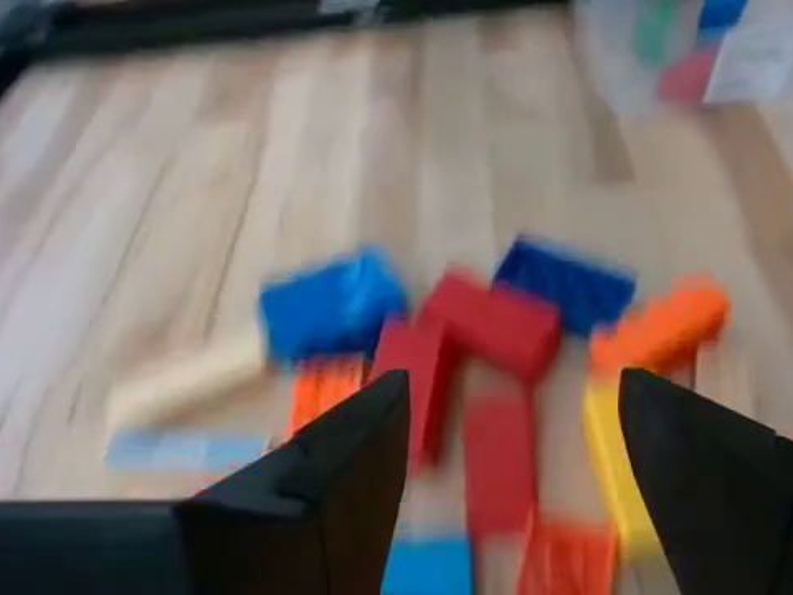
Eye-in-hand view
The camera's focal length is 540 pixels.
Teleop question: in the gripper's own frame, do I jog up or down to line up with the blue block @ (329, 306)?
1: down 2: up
1: down
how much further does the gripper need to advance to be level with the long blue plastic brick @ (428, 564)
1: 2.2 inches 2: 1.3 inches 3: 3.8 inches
1: 2.2 inches
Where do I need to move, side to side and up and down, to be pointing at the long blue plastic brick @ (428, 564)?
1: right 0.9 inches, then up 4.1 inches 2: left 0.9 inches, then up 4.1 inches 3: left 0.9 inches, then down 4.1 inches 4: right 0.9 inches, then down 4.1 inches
3: left 0.9 inches, then down 4.1 inches
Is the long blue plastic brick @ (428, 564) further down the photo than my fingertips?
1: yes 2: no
1: yes
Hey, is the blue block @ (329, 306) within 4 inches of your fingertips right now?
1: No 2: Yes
1: No
